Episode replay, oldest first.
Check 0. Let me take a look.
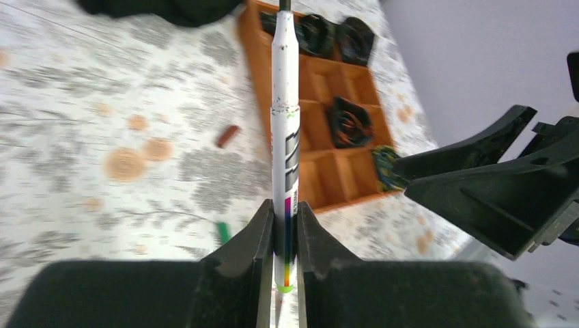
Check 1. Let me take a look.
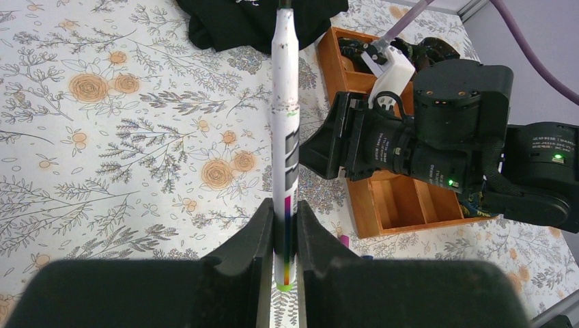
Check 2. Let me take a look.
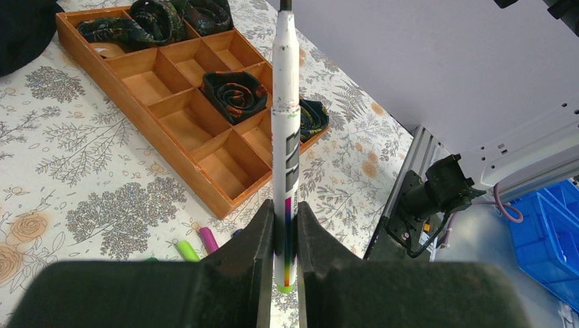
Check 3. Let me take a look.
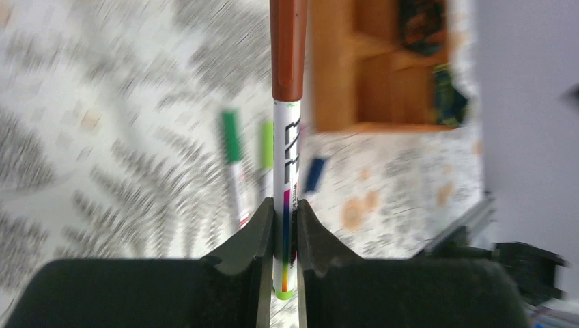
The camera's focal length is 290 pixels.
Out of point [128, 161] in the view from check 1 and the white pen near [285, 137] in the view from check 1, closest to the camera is the white pen near [285, 137] in the view from check 1.
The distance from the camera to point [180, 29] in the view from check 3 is 8.2in.
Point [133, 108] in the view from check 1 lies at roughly 14.2in from the camera.
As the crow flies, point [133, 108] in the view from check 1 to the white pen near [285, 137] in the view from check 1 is 13.0in.
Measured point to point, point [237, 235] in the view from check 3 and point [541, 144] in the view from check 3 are 31.2in apart.
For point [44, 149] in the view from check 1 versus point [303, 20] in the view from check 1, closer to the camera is point [44, 149] in the view from check 1.
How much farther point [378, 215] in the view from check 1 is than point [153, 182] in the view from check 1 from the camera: 2.2in.
